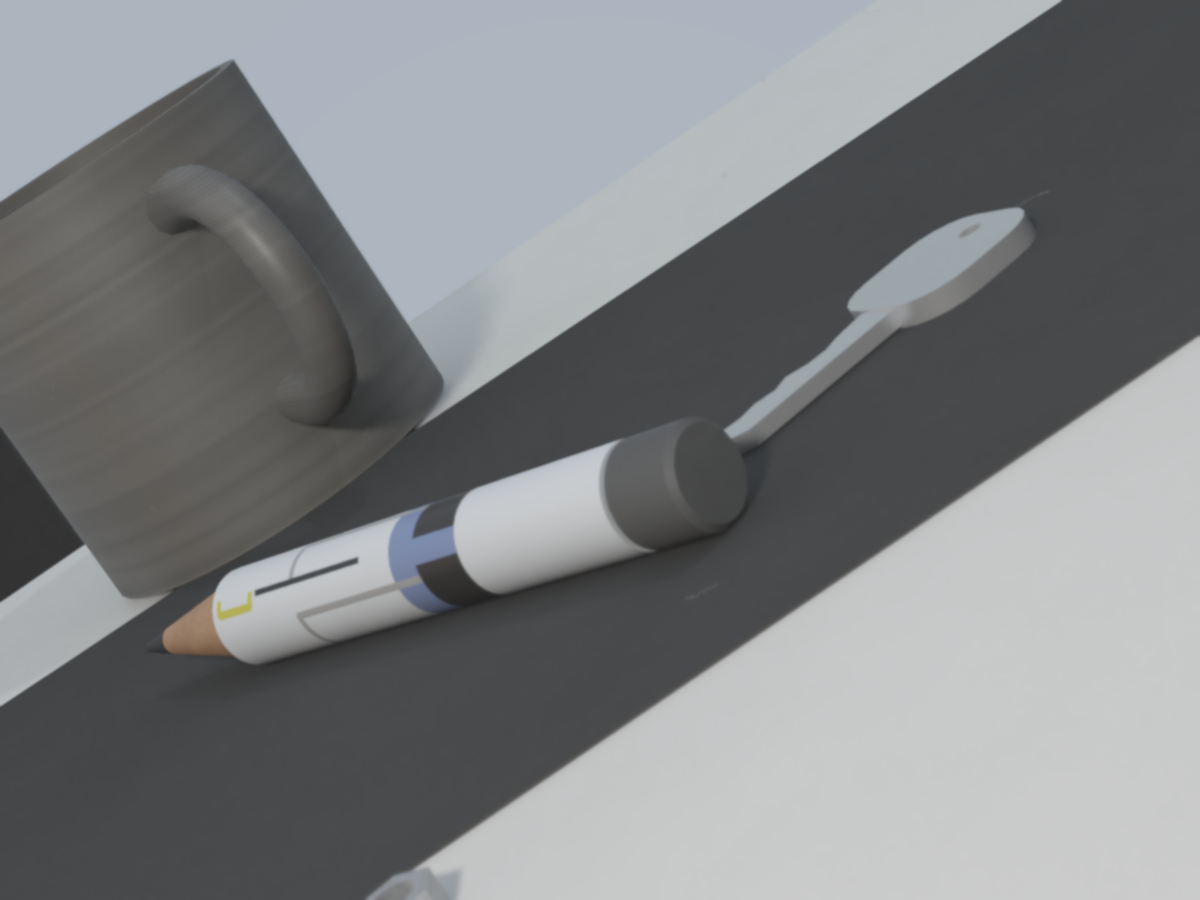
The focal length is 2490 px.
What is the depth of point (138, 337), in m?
0.471
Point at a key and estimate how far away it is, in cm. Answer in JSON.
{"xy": [897, 305], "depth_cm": 36.7}
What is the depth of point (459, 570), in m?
0.357
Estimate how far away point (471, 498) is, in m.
0.357
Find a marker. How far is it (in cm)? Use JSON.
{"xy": [475, 546], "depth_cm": 35.3}
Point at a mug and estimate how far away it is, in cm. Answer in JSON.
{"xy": [191, 341], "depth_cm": 47.3}
